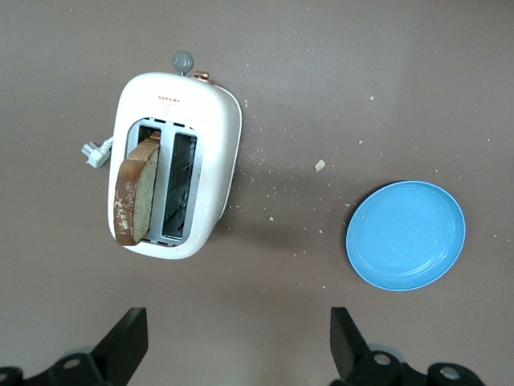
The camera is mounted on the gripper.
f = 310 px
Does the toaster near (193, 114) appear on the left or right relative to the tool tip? Left, as far as I can tell.
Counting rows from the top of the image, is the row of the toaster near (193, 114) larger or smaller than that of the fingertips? The row number is smaller for the toaster near (193, 114).
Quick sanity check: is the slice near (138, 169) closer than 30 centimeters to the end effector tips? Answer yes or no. Yes.
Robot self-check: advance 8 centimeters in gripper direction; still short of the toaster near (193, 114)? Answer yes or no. Yes.
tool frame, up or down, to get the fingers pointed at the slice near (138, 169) Go up.
